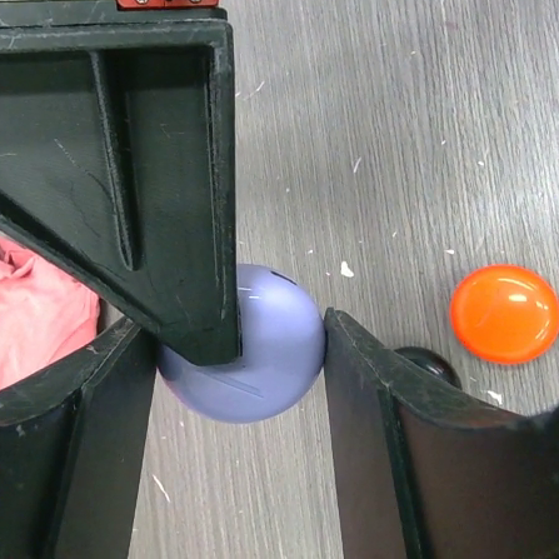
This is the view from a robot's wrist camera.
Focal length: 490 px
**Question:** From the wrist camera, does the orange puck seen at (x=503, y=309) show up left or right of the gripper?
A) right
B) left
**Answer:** A)

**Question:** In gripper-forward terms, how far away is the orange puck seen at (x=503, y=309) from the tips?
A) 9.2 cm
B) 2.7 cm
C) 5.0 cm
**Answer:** C)

